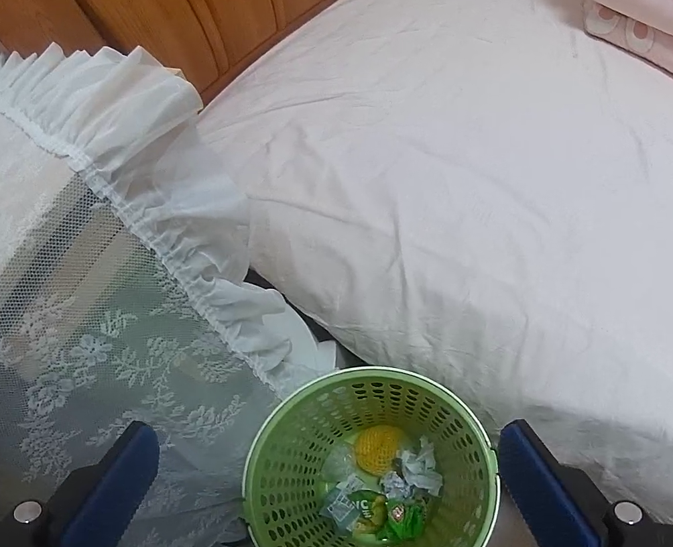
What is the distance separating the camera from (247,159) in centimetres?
64.2

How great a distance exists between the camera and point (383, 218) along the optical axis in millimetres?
547

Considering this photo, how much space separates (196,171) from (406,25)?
2.390 feet

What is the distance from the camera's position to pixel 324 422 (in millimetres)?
519

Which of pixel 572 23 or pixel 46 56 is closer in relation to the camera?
pixel 46 56

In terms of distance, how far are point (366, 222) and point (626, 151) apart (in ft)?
1.565

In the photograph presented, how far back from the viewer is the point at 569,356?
42.3cm

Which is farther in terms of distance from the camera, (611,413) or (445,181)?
(445,181)

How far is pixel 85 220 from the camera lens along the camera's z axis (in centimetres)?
23.8

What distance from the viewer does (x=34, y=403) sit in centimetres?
24.6

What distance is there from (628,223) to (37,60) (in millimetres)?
826

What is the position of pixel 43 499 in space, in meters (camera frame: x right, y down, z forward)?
(-0.279, 0.208, 0.274)

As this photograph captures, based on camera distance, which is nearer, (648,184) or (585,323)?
(585,323)

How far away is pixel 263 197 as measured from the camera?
1.971 feet

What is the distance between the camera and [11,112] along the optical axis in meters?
0.319

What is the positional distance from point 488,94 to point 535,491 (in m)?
0.709

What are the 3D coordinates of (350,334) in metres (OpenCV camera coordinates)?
(0.018, 0.081, 0.545)

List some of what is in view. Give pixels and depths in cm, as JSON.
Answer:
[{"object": "green bin", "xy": [372, 492], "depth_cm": 56.7}, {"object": "yellow ball", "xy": [379, 448], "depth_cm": 59.4}]
